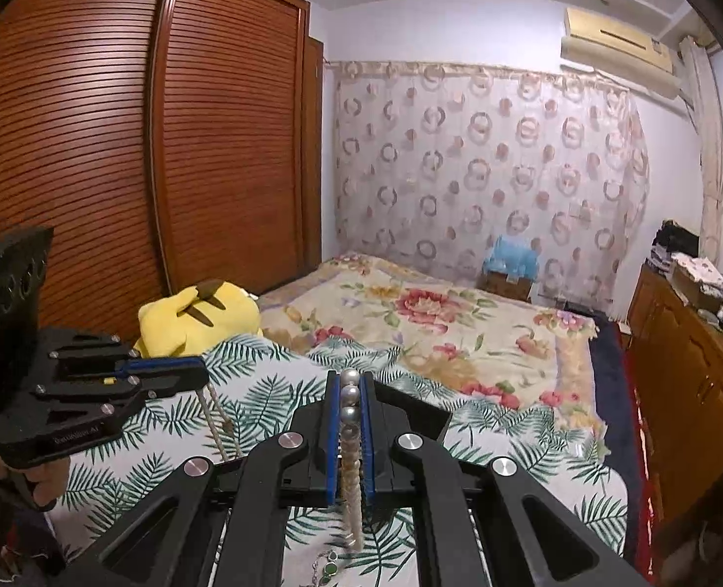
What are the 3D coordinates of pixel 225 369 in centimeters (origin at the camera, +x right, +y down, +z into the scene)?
(-21.9, 12.2, 44.6)

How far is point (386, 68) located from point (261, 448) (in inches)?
95.71

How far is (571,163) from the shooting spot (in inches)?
58.33

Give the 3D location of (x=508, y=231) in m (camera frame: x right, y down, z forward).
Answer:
(1.010, -0.432, 1.892)

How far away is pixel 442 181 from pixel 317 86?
1196 millimetres

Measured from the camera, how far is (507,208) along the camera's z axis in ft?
6.012

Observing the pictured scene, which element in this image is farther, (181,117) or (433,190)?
(433,190)

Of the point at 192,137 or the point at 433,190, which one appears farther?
the point at 433,190

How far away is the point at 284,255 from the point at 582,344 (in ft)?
4.572

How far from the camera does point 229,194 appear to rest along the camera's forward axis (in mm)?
1021

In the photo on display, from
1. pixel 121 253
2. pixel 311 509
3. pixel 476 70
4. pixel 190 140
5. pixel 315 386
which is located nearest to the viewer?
pixel 311 509

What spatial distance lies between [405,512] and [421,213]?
81.70 inches

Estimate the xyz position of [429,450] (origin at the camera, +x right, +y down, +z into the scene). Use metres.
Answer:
(0.019, 0.043, 0.074)

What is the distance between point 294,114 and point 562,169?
1641 mm

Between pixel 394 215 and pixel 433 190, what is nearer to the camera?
pixel 433 190

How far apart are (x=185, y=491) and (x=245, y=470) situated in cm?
1.7

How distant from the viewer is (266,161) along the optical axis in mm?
1139

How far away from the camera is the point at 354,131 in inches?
82.67

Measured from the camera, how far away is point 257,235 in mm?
1209

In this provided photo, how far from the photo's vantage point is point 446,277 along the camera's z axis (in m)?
2.202

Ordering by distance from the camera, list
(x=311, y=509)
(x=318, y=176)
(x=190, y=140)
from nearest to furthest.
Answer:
(x=311, y=509) → (x=190, y=140) → (x=318, y=176)

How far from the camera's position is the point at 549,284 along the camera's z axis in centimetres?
182.0

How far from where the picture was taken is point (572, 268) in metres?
1.695
